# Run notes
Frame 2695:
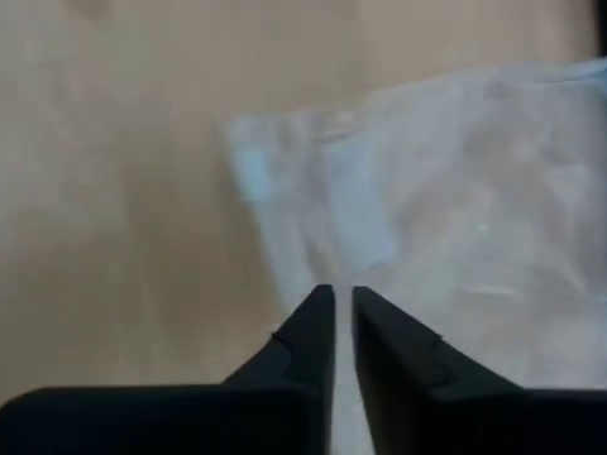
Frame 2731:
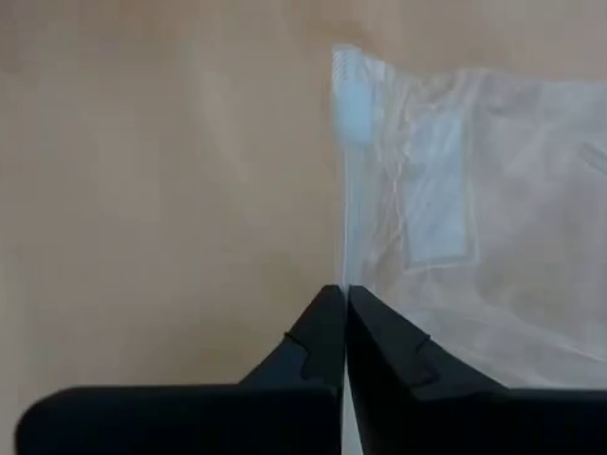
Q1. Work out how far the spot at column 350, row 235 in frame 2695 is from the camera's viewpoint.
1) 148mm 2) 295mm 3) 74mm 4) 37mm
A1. 1) 148mm

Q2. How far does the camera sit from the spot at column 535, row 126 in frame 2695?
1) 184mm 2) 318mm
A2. 1) 184mm

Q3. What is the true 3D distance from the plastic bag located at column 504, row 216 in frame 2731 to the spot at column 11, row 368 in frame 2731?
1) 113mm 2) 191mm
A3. 2) 191mm

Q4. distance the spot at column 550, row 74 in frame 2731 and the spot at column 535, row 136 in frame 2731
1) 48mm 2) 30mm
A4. 2) 30mm

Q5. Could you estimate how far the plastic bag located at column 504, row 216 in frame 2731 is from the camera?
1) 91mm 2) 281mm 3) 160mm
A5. 3) 160mm

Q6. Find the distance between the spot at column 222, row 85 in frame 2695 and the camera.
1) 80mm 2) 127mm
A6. 2) 127mm

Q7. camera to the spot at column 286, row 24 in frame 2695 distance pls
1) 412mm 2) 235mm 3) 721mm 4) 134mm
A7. 4) 134mm

